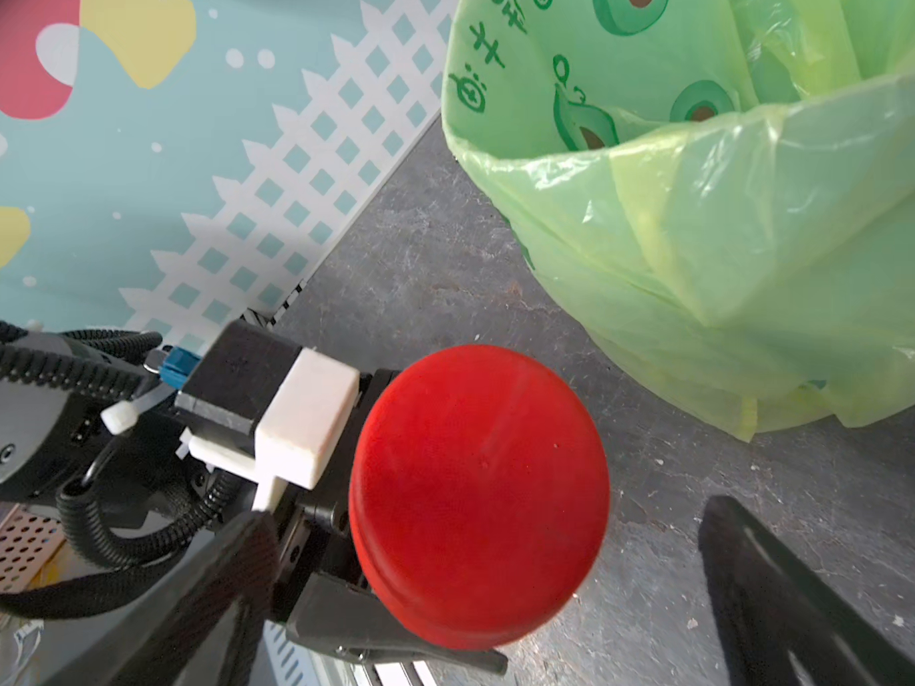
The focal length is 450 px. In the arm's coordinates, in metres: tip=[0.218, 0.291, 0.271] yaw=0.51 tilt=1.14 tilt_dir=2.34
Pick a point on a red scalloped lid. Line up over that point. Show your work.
Red scalloped lid: at (479, 492)
Going straight down, the gripper lands at: (681, 601)
Offset right in the image ≈ -0.003 m
Offset up in the image ≈ 0.012 m
Image right, in the arm's axes = (cos(yaw), sin(yaw)) = (cos(0.51), sin(0.51)) = (0.873, 0.488)
Image up, in the arm's axes = (-sin(yaw), cos(yaw)) = (-0.488, 0.873)
Move = offset right · image right + offset up · image up = -0.003 · (0.873, 0.488) + 0.012 · (-0.488, 0.873) = (-0.008, 0.009) m
Target = tip + move = (0.218, 0.291) + (-0.008, 0.009) = (0.210, 0.300) m
Length of the move = √((-0.008)² + 0.009²) = 0.012 m
Lined up already (within 0.02 m)? 0.012 < 0.02, so yes
